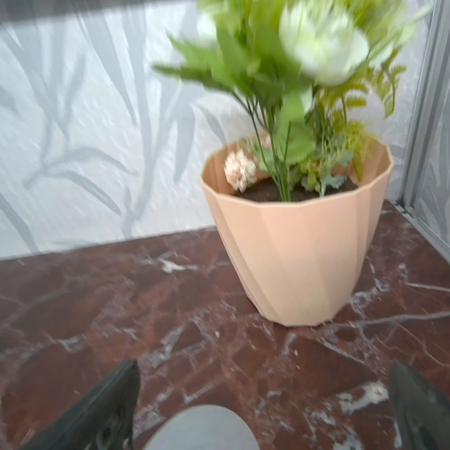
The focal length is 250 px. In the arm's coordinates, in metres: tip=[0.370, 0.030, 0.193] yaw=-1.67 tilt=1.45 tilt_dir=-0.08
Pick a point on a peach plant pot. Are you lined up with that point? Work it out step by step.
Peach plant pot: pixel (295, 249)
Going straight down, the gripper lands: below the image
Gap right in the image ≈ 0.023 m
Gap up in the image ≈ 0.127 m
Image right, in the arm's axes = (cos(yaw), sin(yaw)) = (cos(-1.67), sin(-1.67)) = (-0.099, -0.995)
Image up, in the arm's axes = (-sin(yaw), cos(yaw)) = (0.995, -0.099)
Move = gap right × image right + gap up × image up = 0.023 × (-0.099, -0.995) + 0.127 × (0.995, -0.099) = (0.124, -0.035) m
New position = tip + move = (0.370, 0.030) + (0.124, -0.035) = (0.494, -0.005) m
Length of the move = √(0.124² + (-0.035)²) = 0.129 m
Lined up (within 0.02 m)? 0.129 ≥ 0.02, so no
